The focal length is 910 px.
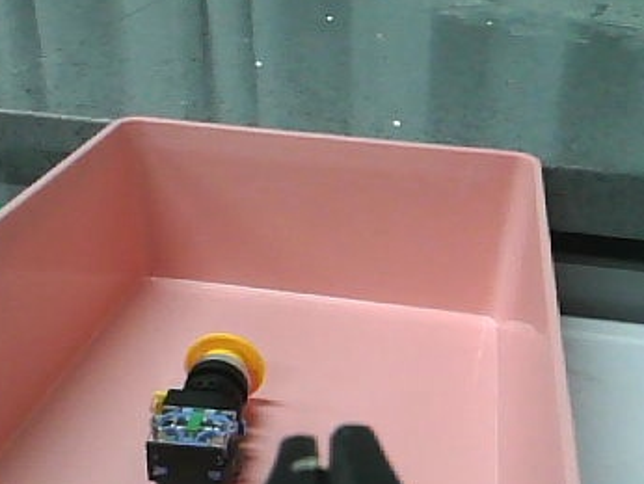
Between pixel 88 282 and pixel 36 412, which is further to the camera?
pixel 88 282

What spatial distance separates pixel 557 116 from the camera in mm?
601

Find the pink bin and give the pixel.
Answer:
(518, 291)

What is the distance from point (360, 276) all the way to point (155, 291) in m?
0.12

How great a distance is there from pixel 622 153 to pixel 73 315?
0.32 m

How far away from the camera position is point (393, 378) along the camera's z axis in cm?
47.3

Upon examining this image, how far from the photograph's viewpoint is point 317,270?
54.4 cm

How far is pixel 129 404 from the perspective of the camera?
0.44 metres

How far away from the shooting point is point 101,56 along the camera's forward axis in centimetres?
67.6

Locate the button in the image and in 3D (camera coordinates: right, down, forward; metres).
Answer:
[213, 414], at (-0.047, 0.074, 0.393)

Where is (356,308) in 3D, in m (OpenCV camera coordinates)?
(0.020, 0.039, 0.538)

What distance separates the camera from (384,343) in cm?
50.5

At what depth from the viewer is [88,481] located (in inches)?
15.34

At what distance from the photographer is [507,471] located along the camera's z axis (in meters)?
0.38

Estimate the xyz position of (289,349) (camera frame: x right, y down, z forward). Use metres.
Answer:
(-0.018, 0.058, 0.494)

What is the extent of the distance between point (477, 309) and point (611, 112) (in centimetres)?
18.1

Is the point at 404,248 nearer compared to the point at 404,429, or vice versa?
the point at 404,429

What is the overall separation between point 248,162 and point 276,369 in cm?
12.3

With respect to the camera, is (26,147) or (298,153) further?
(26,147)
